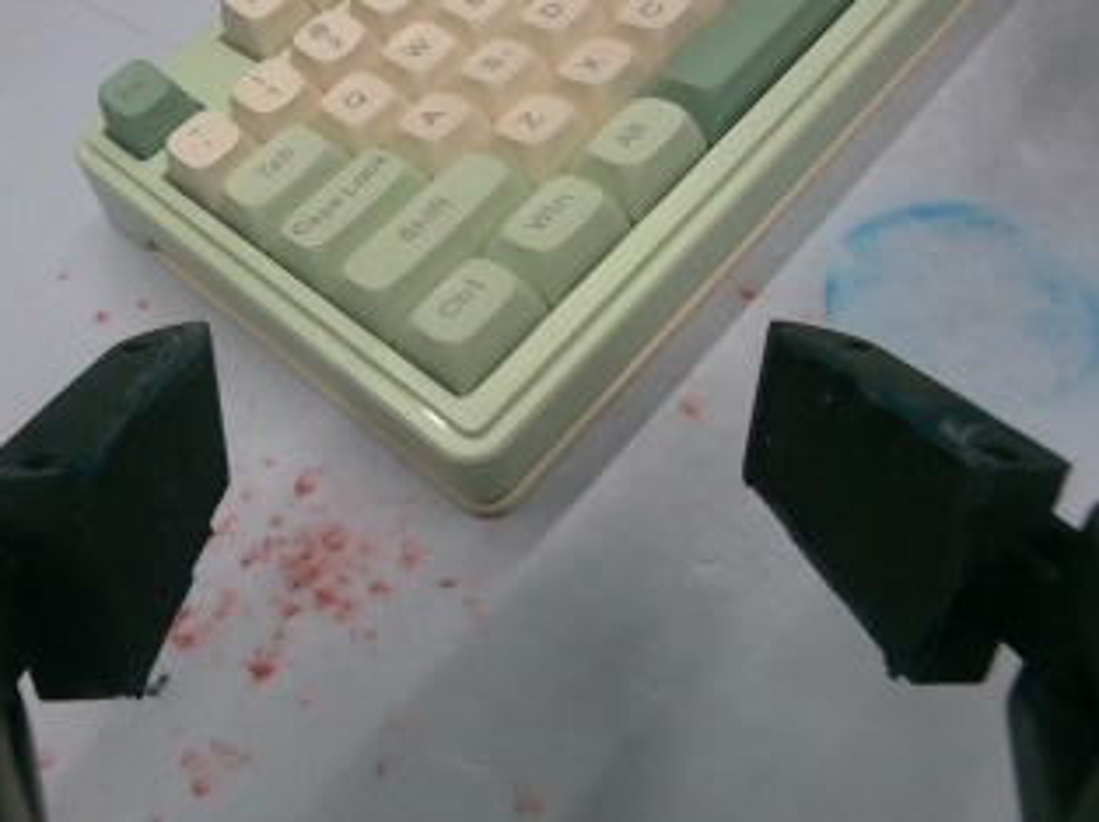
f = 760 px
- will need to grip the Ctrl key at pixel x=477, y=316, how wide is it
Use cm. Roughly is fine.
- 2 centimetres
- Camera-to-keyboard range, in cm? Roughly is fine.
- 14 centimetres
- What distance is there between the keyboard at pixel x=456, y=183 and the Ctrl key at pixel x=477, y=316, in cm? Roughly is fine.
- 3 centimetres
